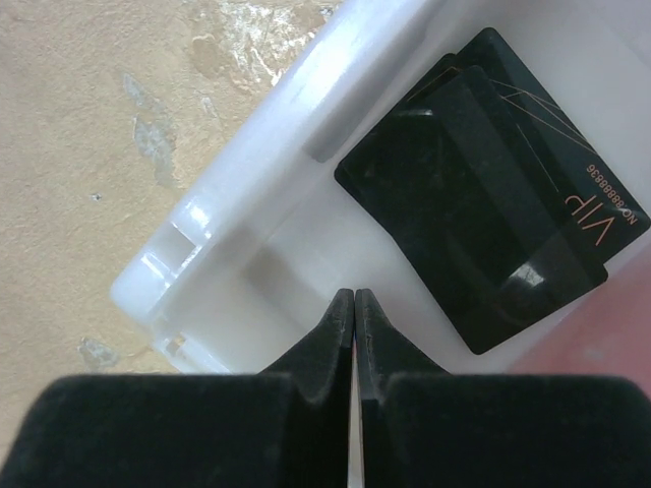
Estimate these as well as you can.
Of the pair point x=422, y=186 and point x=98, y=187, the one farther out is point x=98, y=187.
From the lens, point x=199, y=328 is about 15.4 cm away.
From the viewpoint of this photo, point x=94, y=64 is 16.0 cm away.
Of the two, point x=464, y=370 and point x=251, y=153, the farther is point x=464, y=370.
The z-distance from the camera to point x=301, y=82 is 11.4 cm.
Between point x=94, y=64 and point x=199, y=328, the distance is 9.9 cm.
